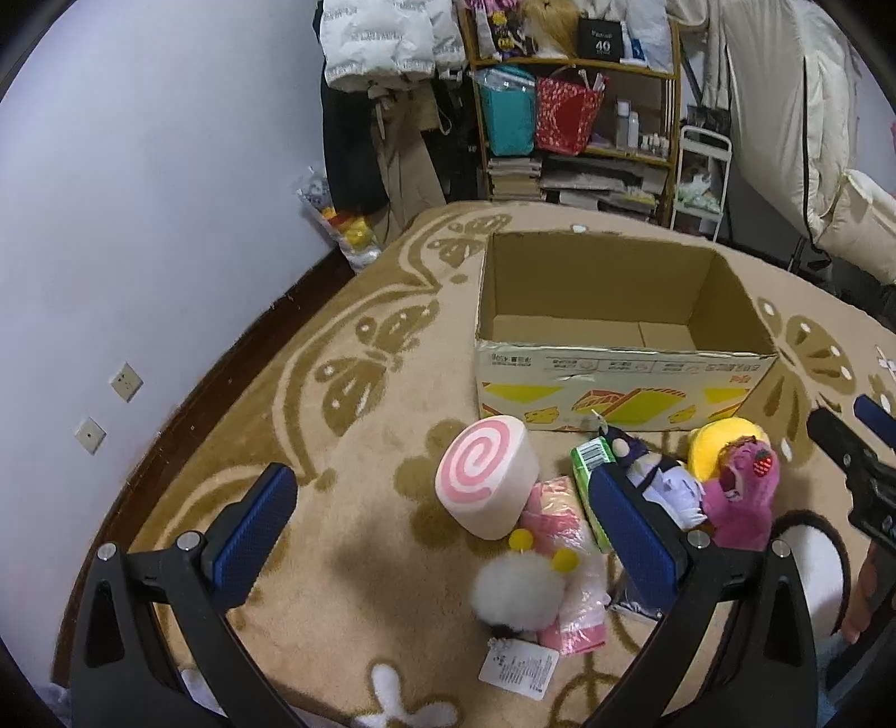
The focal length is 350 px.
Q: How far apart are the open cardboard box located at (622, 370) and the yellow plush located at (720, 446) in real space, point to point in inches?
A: 4.6
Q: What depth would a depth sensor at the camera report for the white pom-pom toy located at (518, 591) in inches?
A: 6.6
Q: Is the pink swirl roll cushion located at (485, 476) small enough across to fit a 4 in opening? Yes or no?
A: yes
